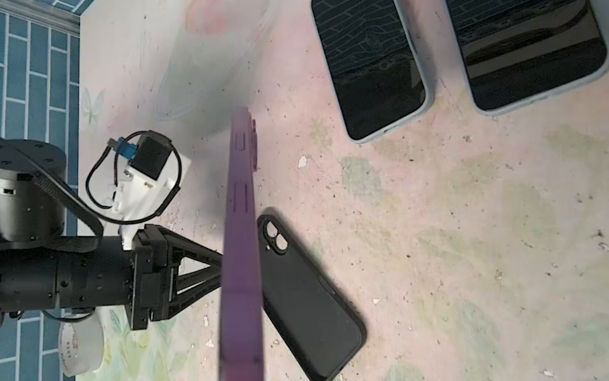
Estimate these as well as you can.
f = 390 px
* **distant one of point (x=337, y=192), point (x=451, y=88):** point (x=337, y=192)
* **true distance point (x=110, y=255) to point (x=486, y=328):** 27 cm
* **sensor-to-point (x=482, y=130) distance:** 30 cm
* **point (x=263, y=126) → point (x=451, y=88) length:** 19 cm
* **point (x=337, y=192) ↔ point (x=482, y=130) distance:** 12 cm
* **point (x=34, y=321) z distance from camera:** 68 cm
* **front-most of point (x=263, y=126), point (x=110, y=255):** point (x=110, y=255)
* **camera depth of point (x=486, y=328):** 29 cm
